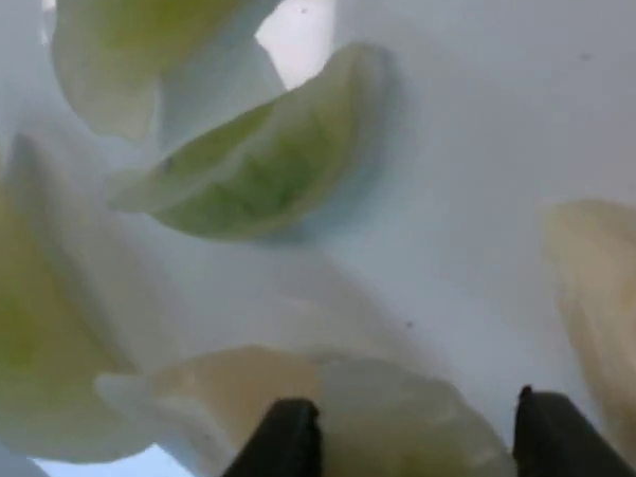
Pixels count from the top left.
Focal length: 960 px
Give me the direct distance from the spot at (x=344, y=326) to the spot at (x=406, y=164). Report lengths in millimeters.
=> 29 mm.
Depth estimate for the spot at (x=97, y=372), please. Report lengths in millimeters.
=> 171 mm.
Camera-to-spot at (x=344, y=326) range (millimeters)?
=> 160 mm.
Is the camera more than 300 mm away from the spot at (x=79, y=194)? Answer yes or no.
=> No.
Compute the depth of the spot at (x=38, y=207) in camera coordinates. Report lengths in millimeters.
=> 174 mm.
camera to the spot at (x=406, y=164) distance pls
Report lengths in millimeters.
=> 153 mm.
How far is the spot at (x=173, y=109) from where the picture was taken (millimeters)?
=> 165 mm.
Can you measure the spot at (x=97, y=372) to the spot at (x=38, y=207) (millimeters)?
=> 31 mm.
